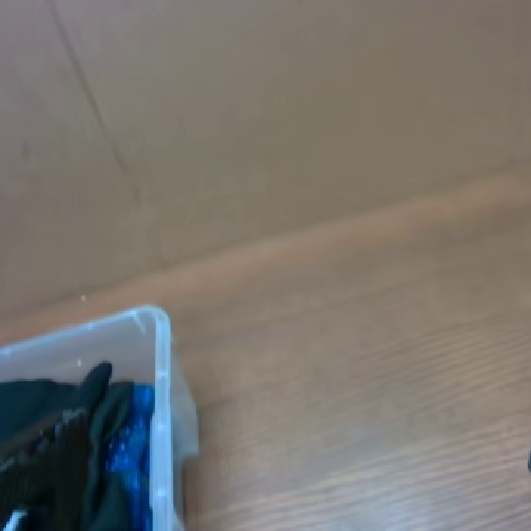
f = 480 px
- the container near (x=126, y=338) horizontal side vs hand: Left
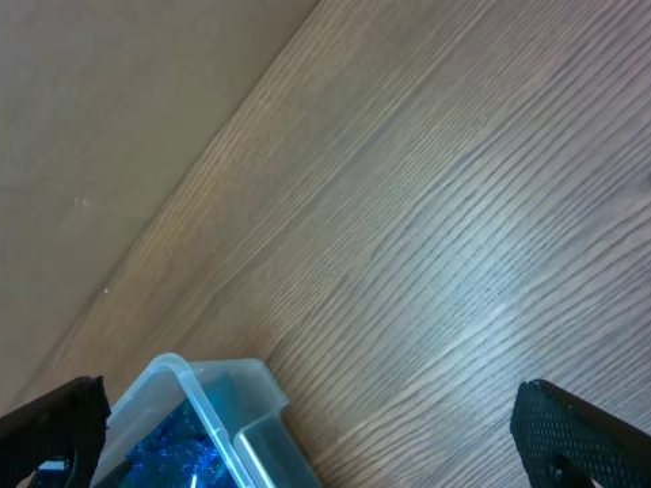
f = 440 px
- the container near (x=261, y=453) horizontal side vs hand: Left
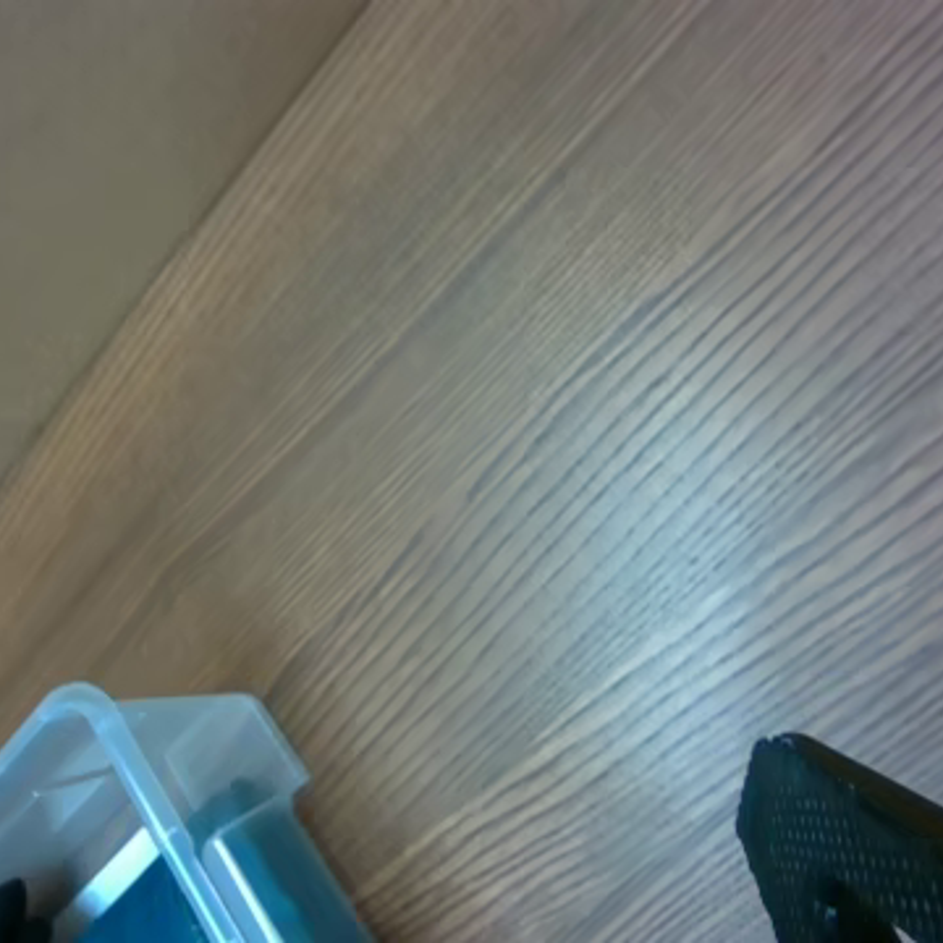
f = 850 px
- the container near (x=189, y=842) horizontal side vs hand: Left
